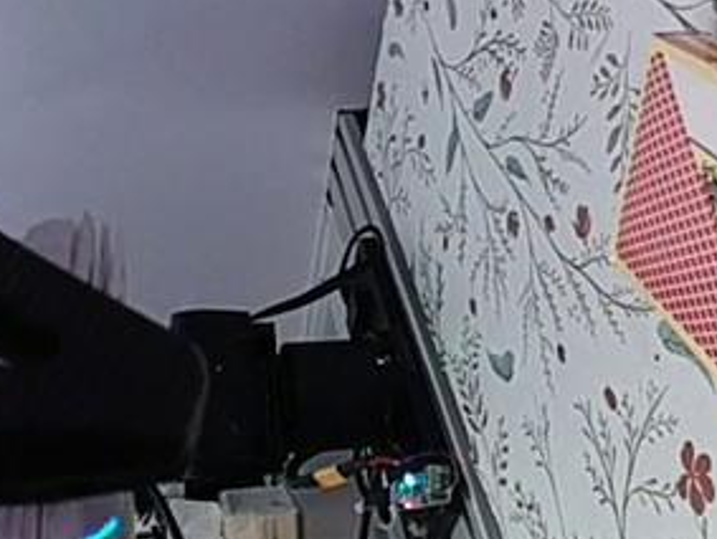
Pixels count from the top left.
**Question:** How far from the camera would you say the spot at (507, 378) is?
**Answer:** 35.1 cm

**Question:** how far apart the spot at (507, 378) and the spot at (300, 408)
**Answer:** 13.8 cm

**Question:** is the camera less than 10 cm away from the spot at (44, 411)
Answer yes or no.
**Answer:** Yes

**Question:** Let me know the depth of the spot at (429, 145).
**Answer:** 43.6 cm

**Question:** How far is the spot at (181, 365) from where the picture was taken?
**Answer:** 8.6 cm

